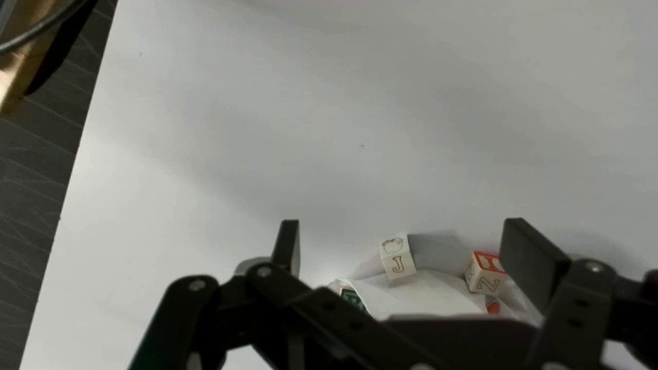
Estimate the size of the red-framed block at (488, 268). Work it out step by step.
Actual span ≈ 4.3 cm
Edges: (480, 293), (493, 254)
Span in pixels = √((493 − 480)² + (293 − 254)²) = 41 px
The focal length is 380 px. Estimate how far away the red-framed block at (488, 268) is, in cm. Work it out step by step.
Distance = focal length × actual span / span in pixels = 380 × 4.3 / 41 = 39.9 cm
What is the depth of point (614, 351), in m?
0.45
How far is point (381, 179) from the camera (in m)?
0.37
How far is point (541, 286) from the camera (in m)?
0.13
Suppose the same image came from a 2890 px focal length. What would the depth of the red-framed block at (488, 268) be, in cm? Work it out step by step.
Distance = focal length × actual span / span in pixels = 2890 × 4.3 / 41 = 303.1 cm
